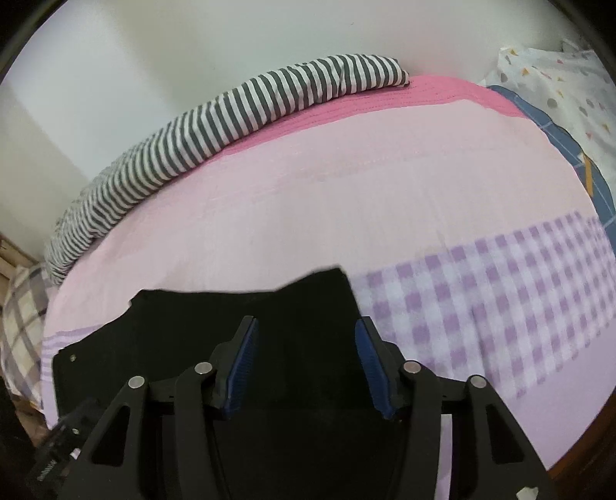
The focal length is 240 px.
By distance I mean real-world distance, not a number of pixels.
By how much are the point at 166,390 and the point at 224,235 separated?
0.666ft

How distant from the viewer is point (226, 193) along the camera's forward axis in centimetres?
28.5

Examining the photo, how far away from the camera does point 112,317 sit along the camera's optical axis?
251mm

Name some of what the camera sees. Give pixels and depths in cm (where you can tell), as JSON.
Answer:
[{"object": "pink bedsheet", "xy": [308, 192], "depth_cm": 24.3}, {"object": "purple checked band", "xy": [501, 292]}]

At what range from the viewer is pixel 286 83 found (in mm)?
290

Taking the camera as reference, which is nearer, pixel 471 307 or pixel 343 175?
pixel 471 307

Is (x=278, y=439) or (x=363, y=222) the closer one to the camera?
(x=278, y=439)

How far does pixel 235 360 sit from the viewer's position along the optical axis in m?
0.083

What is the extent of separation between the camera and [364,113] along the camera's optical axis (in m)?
0.292

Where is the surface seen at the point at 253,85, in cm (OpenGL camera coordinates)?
(-8.5, 28.2, -29.6)

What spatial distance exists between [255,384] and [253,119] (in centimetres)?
36.0

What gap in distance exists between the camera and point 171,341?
0.193 metres

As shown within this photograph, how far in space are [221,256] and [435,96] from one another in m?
0.412

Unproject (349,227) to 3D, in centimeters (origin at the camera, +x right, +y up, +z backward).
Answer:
(3.9, 2.9, -20.8)

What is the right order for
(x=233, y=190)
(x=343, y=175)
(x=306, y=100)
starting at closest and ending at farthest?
(x=343, y=175)
(x=233, y=190)
(x=306, y=100)

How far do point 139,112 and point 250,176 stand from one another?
0.365 m

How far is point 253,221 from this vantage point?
24.6 centimetres

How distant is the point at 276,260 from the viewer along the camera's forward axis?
8.39 inches
